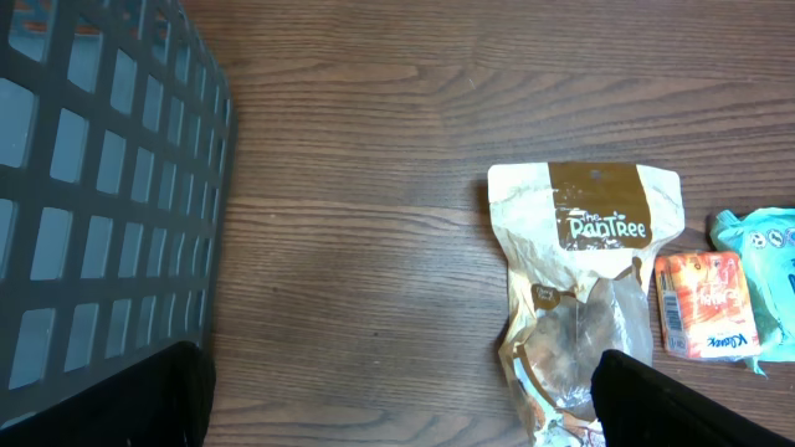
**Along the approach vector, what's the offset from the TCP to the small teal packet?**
19.3 cm

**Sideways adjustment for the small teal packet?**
26.7 cm to the right

